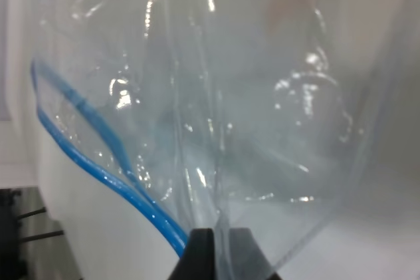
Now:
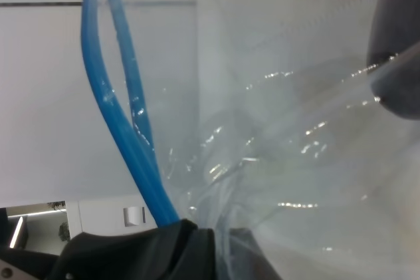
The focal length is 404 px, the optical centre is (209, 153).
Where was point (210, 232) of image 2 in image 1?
on the gripper
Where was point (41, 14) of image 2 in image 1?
out of view
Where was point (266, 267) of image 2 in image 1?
on the gripper
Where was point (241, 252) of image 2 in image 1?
on the gripper
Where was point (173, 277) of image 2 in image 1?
on the gripper
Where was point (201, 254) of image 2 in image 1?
on the gripper
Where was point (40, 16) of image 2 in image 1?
out of view
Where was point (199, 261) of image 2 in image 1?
on the gripper
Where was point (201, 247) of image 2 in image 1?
on the gripper
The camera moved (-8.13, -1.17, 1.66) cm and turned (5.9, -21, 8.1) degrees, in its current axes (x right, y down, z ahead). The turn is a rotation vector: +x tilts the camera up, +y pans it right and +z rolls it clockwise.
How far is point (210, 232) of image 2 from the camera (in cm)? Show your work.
Same point in image 1: it moves with the camera, so can't triangulate
Estimated depth ≈ 11.2 cm
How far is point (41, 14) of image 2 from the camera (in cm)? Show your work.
Same point in image 1: out of view, so can't triangulate
Estimated depth ≈ 64.1 cm
